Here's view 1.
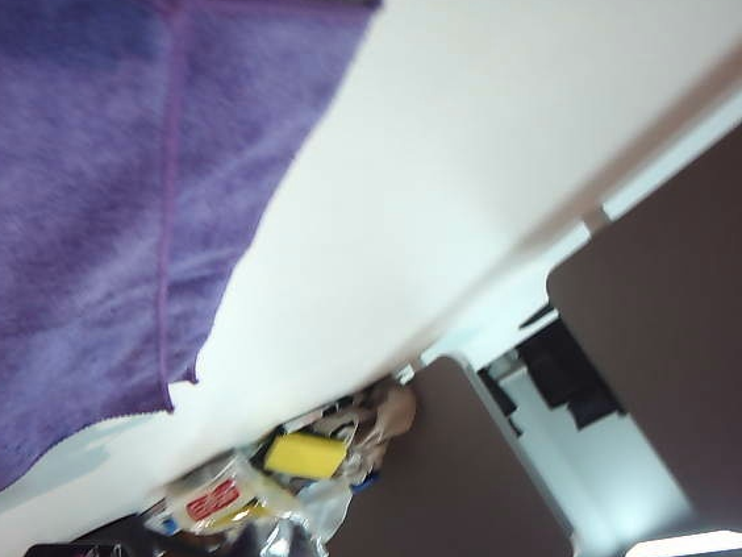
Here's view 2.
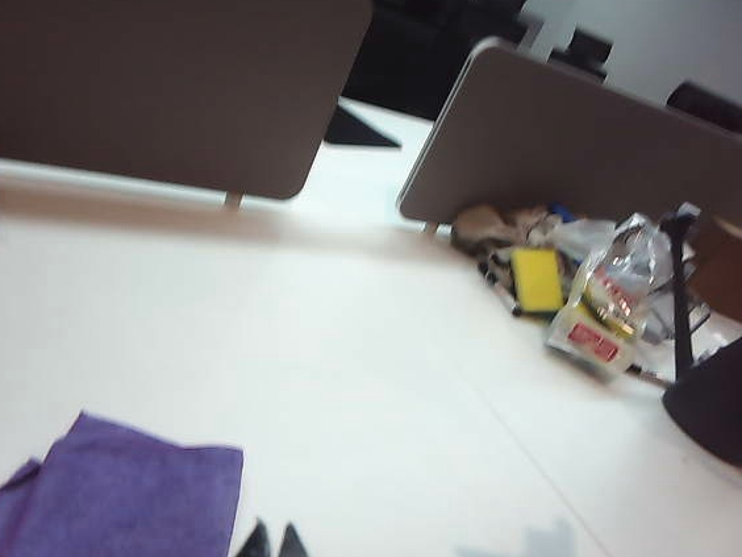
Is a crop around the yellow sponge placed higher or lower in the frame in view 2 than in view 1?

Higher.

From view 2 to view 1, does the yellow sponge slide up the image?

No.

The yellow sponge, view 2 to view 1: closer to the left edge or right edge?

Left edge.

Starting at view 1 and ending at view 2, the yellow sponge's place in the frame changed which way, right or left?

Right.

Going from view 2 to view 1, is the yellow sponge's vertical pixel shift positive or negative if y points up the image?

Negative.

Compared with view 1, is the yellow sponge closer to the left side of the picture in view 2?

No.

